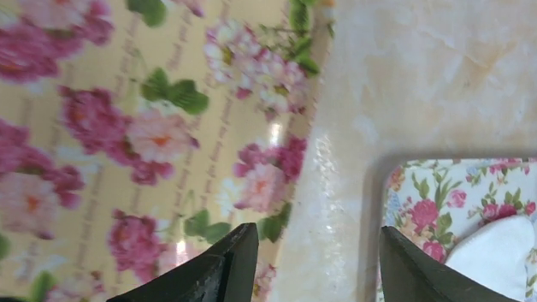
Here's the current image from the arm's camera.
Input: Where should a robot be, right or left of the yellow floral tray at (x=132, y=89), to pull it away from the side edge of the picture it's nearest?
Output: right
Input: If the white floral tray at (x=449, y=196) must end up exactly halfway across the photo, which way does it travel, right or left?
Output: left
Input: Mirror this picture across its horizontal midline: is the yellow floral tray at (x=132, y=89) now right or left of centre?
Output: left
